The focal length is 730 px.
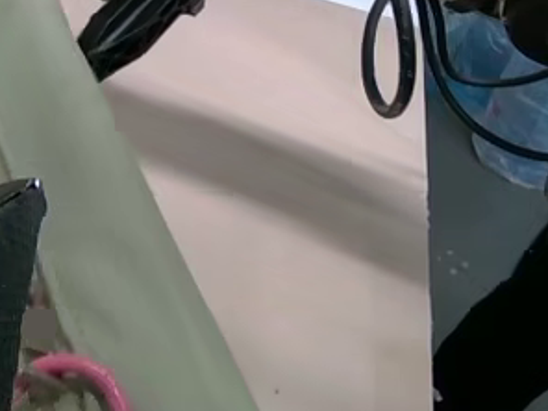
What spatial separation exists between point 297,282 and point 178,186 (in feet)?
0.283

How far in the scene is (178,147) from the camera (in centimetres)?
42.9

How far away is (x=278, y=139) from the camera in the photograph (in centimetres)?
46.5

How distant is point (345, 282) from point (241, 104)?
0.509ft

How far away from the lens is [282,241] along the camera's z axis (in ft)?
1.296

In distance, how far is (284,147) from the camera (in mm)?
459

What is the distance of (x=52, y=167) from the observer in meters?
0.209

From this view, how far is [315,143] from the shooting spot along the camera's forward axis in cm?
47.1

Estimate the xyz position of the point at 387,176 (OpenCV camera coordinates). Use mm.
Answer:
(71, -19, 465)

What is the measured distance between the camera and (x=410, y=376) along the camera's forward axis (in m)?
0.348

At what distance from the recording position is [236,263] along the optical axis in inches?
14.73

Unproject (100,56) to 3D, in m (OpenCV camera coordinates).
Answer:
(-0.068, -0.059, 0.280)

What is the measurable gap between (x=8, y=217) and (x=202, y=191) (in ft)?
1.046

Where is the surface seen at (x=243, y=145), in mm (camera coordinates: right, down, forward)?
(-19, -37, 449)

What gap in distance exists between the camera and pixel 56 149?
0.212 meters

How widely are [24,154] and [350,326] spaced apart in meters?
0.205
